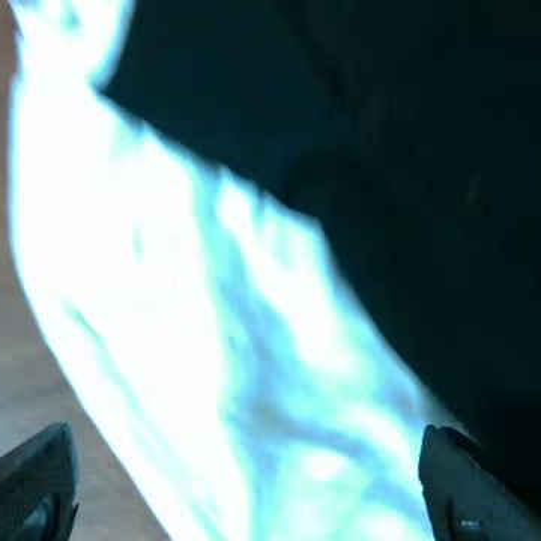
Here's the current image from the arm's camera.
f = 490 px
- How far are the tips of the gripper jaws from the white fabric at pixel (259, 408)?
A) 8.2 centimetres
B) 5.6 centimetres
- B
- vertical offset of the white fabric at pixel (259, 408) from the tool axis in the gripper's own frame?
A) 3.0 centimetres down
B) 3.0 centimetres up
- A
